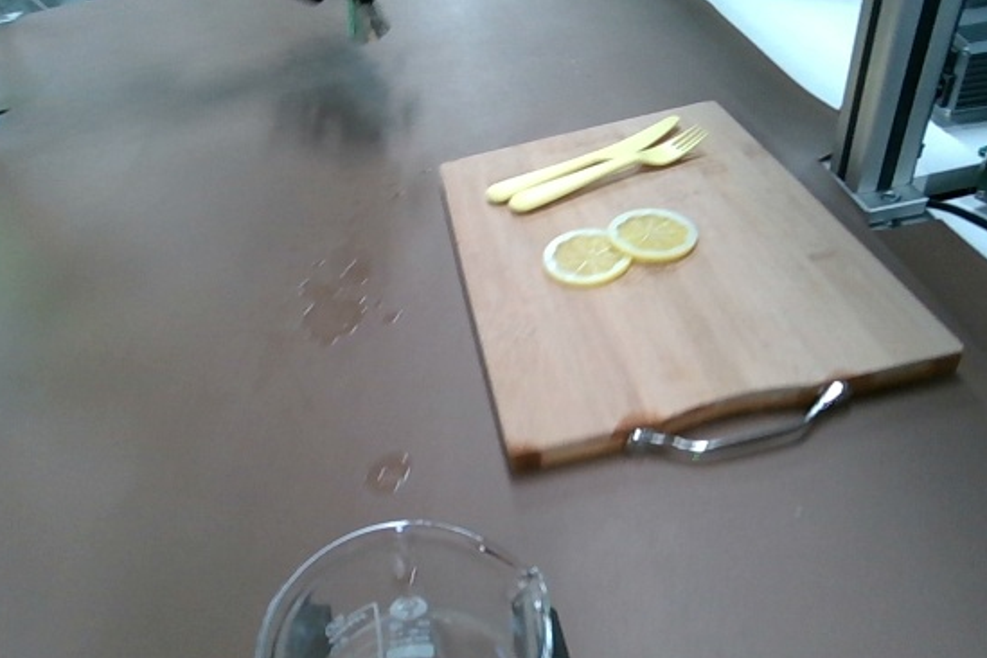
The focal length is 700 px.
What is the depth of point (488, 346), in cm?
41.4
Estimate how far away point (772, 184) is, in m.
0.477
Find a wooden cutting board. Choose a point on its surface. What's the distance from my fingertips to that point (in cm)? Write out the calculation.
Where the fingertips would meet: at (427, 644), depth ≈ 16.4 cm
Wooden cutting board: at (779, 308), depth ≈ 39.1 cm
Ahead = object depth − fingertip depth = 39.1 − 16.4 = 22.7 cm
Right of the fingertips ≈ 18.3 cm
Down from the fingertips ≈ -10.7 cm
Total distance = √(ahead² + right² + down²) = √(22.7² + 18.3² + (-10.7)²) = 31.1 cm
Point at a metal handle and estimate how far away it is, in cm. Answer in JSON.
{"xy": [642, 441], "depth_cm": 35.2}
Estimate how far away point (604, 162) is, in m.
0.519
